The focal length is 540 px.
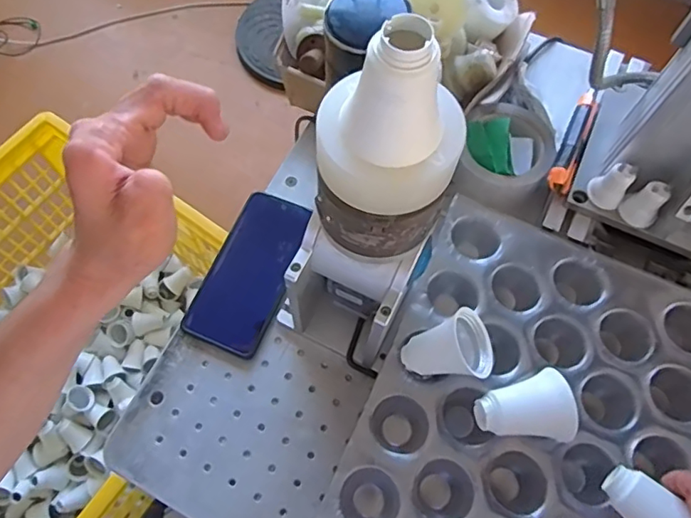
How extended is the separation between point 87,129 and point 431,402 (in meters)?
0.329

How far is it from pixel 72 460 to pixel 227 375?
2.753 ft

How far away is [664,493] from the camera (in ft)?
1.280

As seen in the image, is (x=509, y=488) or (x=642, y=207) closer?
(x=509, y=488)

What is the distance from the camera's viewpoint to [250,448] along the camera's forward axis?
0.480 m

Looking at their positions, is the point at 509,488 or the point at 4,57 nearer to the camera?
the point at 509,488

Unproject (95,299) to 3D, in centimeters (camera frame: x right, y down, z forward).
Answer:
(-13.8, 2.2, 29.4)

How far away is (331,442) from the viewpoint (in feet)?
1.587

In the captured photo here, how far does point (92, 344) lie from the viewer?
3.801 feet

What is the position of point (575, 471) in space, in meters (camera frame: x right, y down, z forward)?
(0.186, 0.172, 0.459)

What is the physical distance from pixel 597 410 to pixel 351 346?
0.717 ft

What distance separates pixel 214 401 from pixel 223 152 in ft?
5.095

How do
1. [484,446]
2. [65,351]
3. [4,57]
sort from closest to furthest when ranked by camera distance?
[65,351] → [484,446] → [4,57]

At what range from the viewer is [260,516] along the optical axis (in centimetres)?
46.0

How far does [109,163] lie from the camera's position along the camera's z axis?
0.820 feet

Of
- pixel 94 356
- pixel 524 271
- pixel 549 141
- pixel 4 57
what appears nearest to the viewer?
pixel 524 271

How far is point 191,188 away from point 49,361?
171.6cm

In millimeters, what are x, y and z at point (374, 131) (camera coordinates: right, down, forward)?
(14, -62, 264)

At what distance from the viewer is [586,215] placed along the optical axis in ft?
1.735

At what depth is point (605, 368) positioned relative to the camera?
18.31 inches

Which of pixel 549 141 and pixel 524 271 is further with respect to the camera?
pixel 549 141

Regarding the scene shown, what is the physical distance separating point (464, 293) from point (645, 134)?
204 millimetres

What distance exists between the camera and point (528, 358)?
47.0 centimetres
